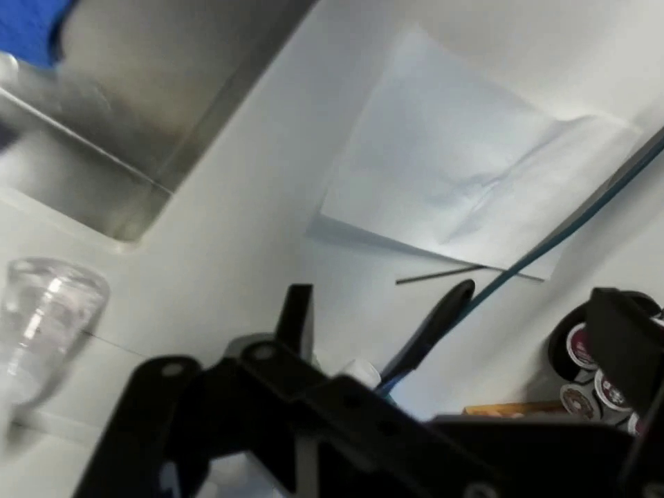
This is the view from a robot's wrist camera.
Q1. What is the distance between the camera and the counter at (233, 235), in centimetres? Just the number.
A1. 48.1

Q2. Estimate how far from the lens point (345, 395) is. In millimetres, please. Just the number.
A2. 92

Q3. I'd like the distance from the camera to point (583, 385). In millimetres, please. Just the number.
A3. 553

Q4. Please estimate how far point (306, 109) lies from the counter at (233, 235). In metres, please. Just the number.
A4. 0.138

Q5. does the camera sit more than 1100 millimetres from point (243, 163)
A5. No

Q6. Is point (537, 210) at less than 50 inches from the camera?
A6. Yes

